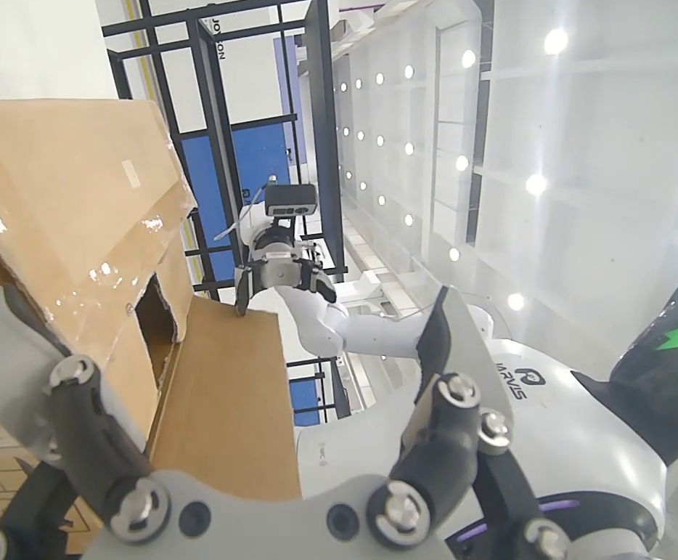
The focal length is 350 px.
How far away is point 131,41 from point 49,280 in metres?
2.981

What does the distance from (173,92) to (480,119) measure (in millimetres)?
3946

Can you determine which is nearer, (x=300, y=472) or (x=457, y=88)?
(x=300, y=472)

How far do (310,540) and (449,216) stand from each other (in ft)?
19.195

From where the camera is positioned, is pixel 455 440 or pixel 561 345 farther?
pixel 561 345

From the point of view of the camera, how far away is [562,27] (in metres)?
3.623

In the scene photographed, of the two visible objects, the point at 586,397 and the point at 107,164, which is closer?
the point at 107,164

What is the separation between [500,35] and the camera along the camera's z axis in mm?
4177

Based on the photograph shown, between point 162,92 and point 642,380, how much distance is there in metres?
2.998

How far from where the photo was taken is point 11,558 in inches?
2.01

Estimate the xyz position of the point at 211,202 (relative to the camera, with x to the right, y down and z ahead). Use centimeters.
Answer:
(-114.0, -70.5, 299.3)

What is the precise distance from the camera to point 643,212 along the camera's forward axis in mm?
3508

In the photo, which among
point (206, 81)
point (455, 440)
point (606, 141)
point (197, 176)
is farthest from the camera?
point (606, 141)

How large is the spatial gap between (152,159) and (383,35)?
6707mm

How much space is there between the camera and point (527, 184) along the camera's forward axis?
438.2cm

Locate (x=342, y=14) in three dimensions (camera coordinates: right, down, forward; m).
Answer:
(0.090, -4.044, 5.208)

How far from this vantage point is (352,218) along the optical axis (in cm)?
699.0

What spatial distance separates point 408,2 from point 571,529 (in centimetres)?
598.7

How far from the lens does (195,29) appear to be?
799 millimetres

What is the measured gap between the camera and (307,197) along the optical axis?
0.442 metres

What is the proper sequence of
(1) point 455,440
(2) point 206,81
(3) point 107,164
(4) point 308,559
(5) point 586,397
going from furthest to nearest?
(2) point 206,81
(5) point 586,397
(3) point 107,164
(1) point 455,440
(4) point 308,559

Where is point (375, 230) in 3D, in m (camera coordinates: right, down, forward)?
(0.684, -0.945, 6.901)

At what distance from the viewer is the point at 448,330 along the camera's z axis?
10.6 centimetres
